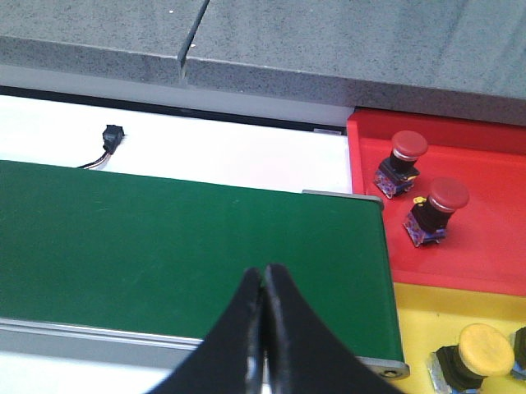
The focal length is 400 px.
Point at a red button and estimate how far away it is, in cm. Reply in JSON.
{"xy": [409, 144], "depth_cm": 43.3}
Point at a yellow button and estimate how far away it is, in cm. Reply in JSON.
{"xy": [485, 349], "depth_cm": 29.2}
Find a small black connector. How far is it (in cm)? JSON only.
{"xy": [113, 133], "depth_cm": 50.6}
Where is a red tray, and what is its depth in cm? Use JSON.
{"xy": [481, 256], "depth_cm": 43.1}
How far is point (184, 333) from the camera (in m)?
0.29
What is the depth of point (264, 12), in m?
0.57
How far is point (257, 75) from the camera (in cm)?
48.7
